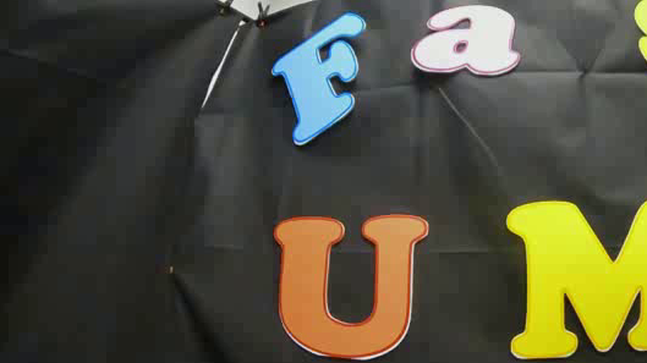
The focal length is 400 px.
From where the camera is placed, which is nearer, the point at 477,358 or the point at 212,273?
the point at 477,358

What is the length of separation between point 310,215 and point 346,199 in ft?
0.26

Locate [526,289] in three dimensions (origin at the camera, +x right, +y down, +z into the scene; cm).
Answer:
(29.4, 18.2, 49.4)

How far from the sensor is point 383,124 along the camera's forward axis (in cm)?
72.6

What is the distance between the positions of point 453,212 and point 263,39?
0.76 meters

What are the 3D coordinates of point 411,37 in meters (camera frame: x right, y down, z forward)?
(0.161, -0.358, 0.781)

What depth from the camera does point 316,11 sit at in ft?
3.15

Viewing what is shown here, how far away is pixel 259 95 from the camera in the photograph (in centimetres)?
90.9

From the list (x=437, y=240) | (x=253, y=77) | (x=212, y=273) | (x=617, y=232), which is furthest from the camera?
(x=253, y=77)

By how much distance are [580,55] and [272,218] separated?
0.69m

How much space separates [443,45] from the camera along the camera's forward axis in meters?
0.73

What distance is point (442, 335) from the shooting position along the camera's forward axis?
0.53 metres

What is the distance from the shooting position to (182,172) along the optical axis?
2.772 feet

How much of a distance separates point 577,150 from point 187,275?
0.78 metres

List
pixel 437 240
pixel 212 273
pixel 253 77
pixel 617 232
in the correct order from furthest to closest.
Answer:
pixel 253 77, pixel 212 273, pixel 437 240, pixel 617 232

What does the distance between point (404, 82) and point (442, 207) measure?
0.994ft

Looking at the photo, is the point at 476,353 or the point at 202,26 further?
the point at 202,26

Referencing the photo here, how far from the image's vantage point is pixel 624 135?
1.623ft

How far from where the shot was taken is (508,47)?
0.66 m

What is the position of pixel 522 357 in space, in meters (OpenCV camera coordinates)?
(0.276, 0.298, 0.459)

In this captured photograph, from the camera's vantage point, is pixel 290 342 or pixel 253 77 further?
pixel 253 77

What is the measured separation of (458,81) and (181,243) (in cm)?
66.2

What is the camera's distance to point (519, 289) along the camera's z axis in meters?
0.50
